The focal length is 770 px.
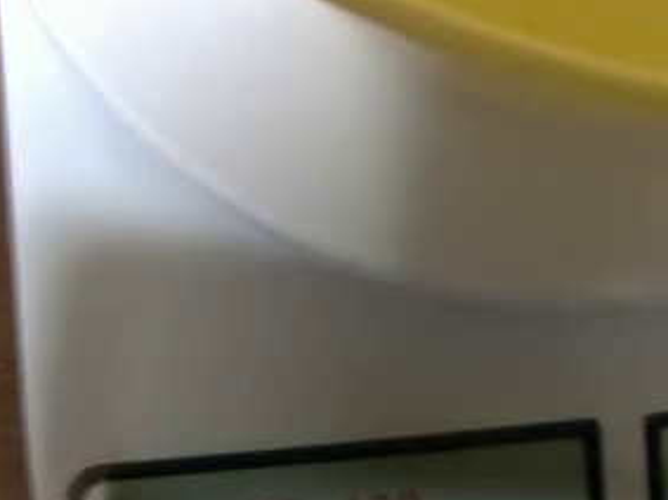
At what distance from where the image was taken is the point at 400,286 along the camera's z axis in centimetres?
9.4

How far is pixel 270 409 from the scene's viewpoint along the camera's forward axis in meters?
0.097

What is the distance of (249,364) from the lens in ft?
0.320

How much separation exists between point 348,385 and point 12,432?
2.42 inches

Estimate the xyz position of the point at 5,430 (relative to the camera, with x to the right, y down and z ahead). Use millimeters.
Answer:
(-52, 29, 126)

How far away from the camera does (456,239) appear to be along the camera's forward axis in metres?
0.089

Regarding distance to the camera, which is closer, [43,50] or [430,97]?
[430,97]

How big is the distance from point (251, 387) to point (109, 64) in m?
0.042

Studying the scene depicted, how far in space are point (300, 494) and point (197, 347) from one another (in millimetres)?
23

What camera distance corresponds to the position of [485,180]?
0.087 m

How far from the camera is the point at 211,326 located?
0.098m

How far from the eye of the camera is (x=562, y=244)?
88 millimetres

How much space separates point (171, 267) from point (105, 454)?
1.00 inches

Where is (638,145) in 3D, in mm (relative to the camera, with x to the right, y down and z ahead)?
(35, -12, 85)

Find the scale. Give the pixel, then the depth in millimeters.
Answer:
(362,314), 96 millimeters

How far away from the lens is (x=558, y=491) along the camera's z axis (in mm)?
92
